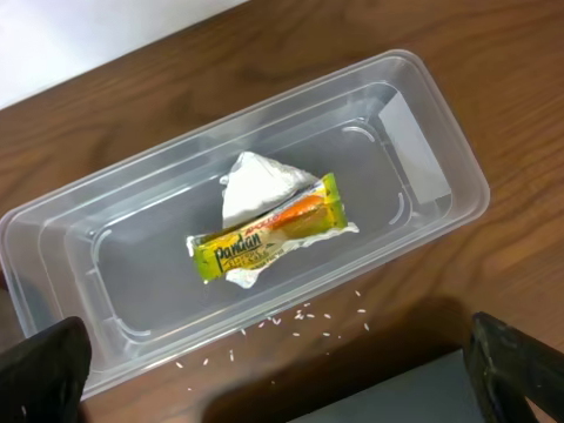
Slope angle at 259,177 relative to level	18 degrees
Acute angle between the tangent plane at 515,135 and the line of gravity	90 degrees
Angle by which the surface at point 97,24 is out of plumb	1 degree
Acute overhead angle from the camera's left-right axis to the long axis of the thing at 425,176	59 degrees
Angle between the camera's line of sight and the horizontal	82 degrees
